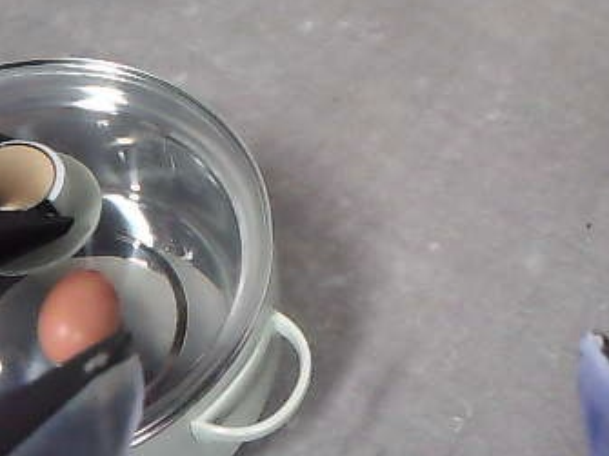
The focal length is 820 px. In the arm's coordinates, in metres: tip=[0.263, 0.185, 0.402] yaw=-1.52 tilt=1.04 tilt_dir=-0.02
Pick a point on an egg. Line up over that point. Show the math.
Egg: pixel (82, 306)
Spot straight below the gripper: below the picture
Error right in the picture ≈ -0.118 m
Error up in the picture ≈ 0.167 m
Picture right, in the arm's axes = (cos(yaw), sin(yaw)) = (cos(-1.52), sin(-1.52)) = (0.051, -0.999)
Picture up, in the arm's axes = (-sin(yaw), cos(yaw)) = (0.999, 0.051)
Move = error right × picture right + error up × picture up = -0.118 × (0.051, -0.999) + 0.167 × (0.999, 0.051) = (0.161, 0.126) m
Goal = tip + move = (0.263, 0.185) + (0.161, 0.126) = (0.424, 0.311) m
Length of the move = √(0.161² + 0.126²) = 0.204 m
Lined up before the move (within 0.02 m)? 0.204 ≥ 0.02, so no
